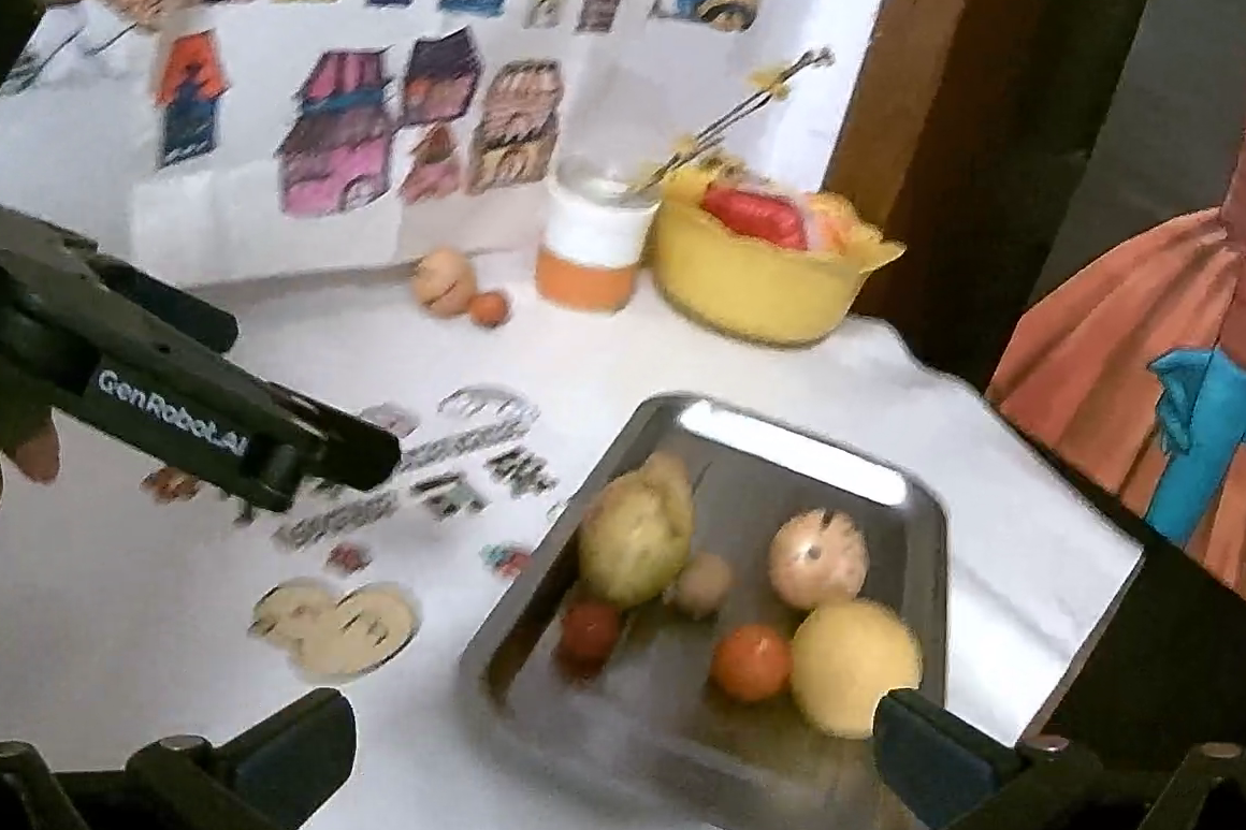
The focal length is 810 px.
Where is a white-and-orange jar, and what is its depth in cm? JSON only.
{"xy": [594, 247], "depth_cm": 57.9}
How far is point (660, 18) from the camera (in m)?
0.558
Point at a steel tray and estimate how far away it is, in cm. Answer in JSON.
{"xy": [776, 450], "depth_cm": 51.7}
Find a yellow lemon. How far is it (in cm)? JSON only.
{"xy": [854, 665], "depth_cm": 32.2}
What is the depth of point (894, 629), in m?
0.329
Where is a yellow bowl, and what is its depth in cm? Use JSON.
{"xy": [755, 289], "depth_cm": 59.1}
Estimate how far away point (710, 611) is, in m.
0.385
